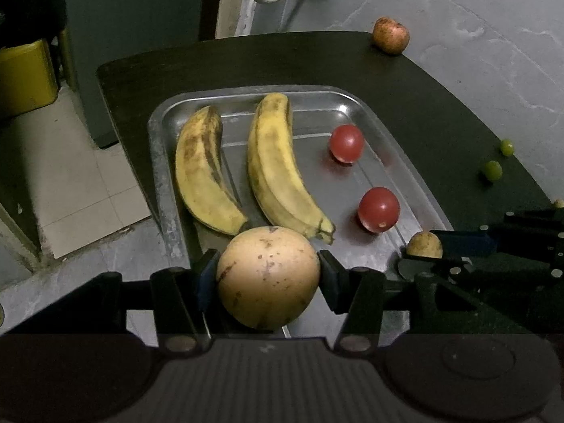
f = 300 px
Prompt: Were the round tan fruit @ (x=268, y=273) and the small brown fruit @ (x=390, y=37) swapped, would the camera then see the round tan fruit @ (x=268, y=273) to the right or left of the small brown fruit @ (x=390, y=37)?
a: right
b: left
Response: a: right

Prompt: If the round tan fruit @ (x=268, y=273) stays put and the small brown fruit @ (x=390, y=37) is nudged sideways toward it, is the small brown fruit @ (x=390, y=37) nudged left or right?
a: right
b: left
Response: b: left

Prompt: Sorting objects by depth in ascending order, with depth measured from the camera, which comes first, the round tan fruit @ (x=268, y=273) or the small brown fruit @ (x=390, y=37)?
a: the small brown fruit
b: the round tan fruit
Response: b: the round tan fruit

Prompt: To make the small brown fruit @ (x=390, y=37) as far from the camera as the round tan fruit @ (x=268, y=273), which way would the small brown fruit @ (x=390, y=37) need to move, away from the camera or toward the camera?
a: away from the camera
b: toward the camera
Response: b: toward the camera

